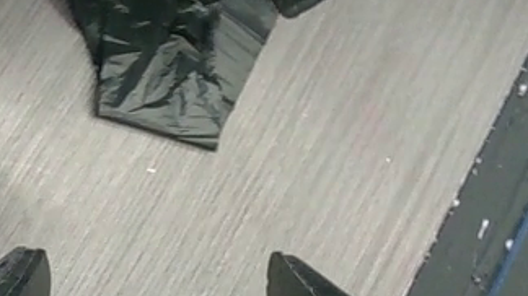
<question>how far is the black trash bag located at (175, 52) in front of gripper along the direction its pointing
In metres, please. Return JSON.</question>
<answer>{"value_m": 0.152}</answer>
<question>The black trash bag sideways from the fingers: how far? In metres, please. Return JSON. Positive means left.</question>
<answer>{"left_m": -0.007}</answer>
